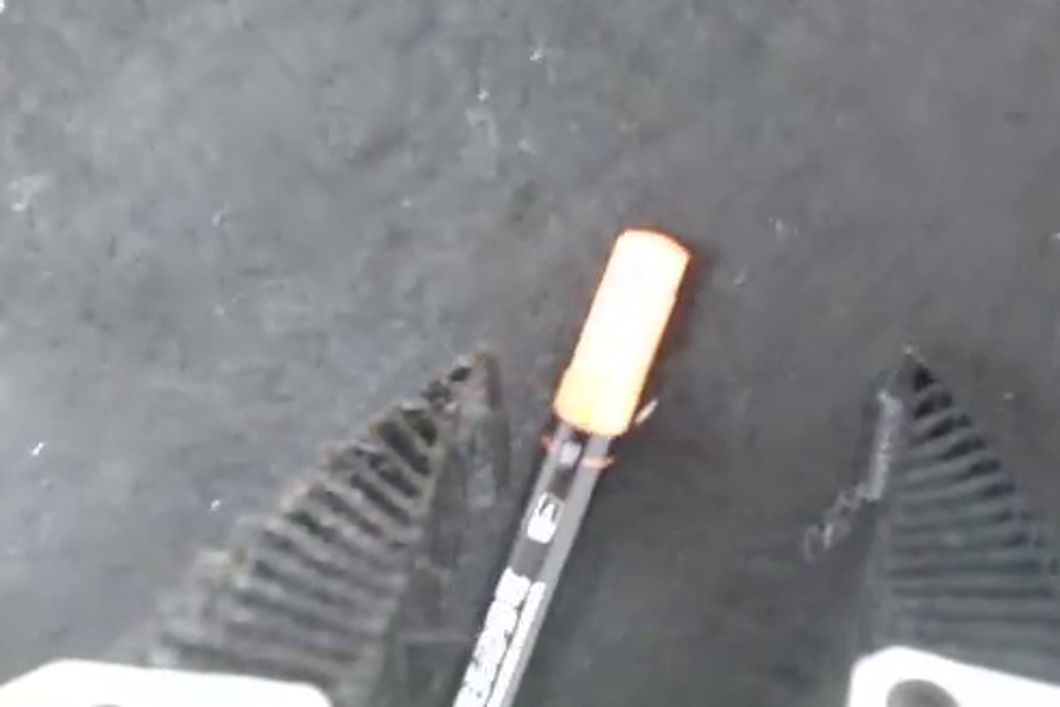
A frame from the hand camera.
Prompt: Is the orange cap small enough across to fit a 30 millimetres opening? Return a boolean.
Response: True

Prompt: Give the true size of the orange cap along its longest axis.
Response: My estimate is 29 millimetres.

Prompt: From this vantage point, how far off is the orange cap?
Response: Around 134 millimetres.

